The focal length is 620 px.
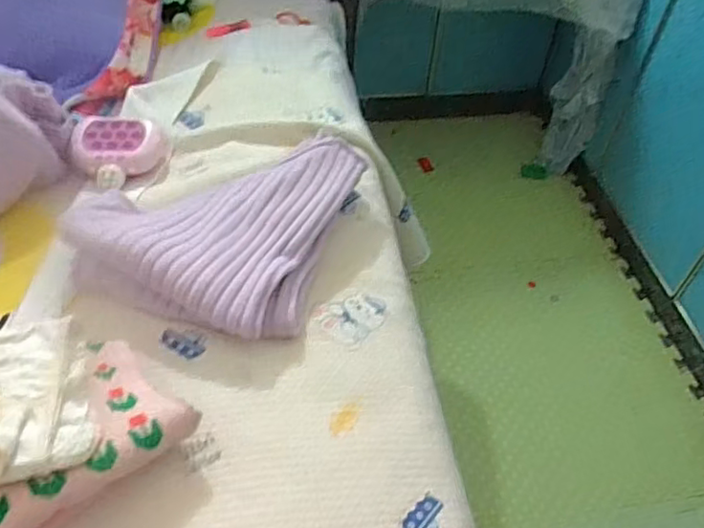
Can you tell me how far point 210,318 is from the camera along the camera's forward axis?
0.628m

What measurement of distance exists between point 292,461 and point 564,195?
109.2 centimetres

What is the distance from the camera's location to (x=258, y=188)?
0.730 m

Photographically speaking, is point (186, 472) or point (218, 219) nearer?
point (186, 472)

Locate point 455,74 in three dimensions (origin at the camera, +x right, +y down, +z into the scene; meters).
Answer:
(0.252, -0.462, 1.514)

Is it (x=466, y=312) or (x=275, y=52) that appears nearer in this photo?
(x=275, y=52)

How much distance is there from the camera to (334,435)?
1.958 ft

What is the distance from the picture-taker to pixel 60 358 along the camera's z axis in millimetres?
536

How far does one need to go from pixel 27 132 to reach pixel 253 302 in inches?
13.48

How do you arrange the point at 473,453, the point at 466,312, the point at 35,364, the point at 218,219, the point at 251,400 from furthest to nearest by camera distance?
the point at 466,312, the point at 473,453, the point at 218,219, the point at 251,400, the point at 35,364

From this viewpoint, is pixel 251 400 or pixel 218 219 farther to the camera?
pixel 218 219

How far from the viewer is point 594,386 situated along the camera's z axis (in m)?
1.211

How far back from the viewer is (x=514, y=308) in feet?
4.300

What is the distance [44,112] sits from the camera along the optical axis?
747mm

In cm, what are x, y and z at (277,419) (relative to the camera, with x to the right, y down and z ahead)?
(-7.2, 15.1, 60.5)

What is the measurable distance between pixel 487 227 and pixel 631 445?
0.539 m

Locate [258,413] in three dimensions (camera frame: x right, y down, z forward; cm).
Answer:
(-9.1, 14.6, 60.8)

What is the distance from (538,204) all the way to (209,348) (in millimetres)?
1000

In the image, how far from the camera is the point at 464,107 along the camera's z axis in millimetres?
1596

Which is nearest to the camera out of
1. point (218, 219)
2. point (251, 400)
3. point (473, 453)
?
point (251, 400)

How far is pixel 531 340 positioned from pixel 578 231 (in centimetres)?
30.2

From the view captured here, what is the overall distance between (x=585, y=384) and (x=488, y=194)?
18.99 inches

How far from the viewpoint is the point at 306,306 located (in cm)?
69.0
